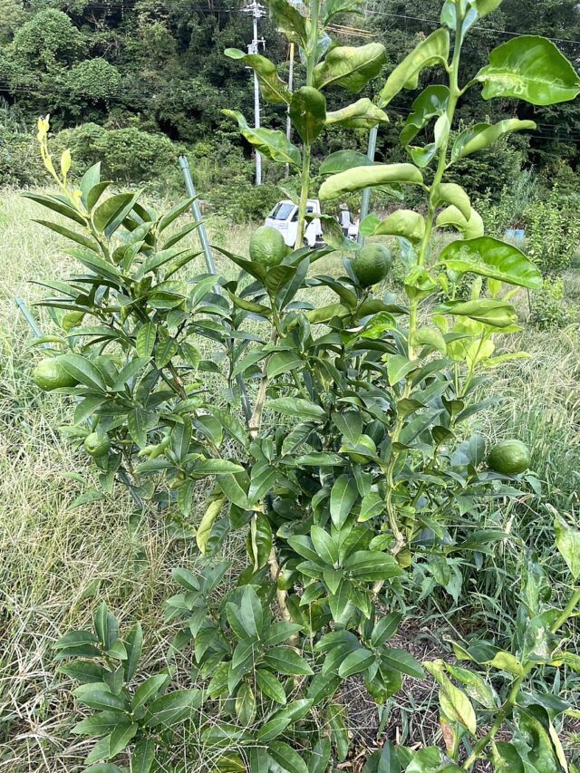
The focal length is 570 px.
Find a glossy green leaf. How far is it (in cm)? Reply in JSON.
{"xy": [492, 261], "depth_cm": 70.0}
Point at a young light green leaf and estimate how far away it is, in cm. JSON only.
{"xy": [369, 178], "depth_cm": 75.1}
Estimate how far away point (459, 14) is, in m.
0.703
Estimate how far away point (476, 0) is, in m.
0.726
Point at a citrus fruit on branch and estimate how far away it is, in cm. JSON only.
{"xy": [509, 458], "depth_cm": 96.0}
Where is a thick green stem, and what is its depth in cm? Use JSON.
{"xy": [421, 261], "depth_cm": 78.2}
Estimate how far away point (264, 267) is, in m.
0.855
